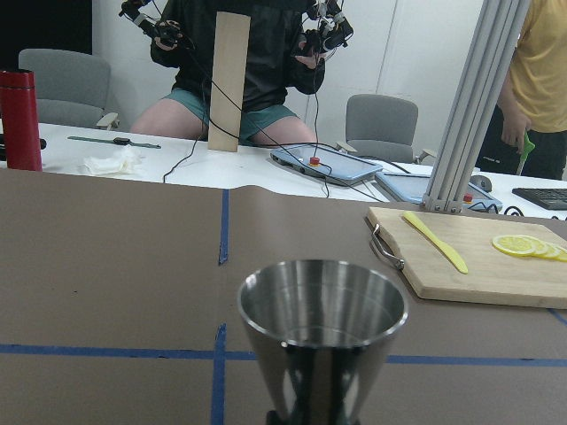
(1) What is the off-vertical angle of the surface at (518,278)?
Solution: 89 deg
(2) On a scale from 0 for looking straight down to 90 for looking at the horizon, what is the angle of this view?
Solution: 66 deg
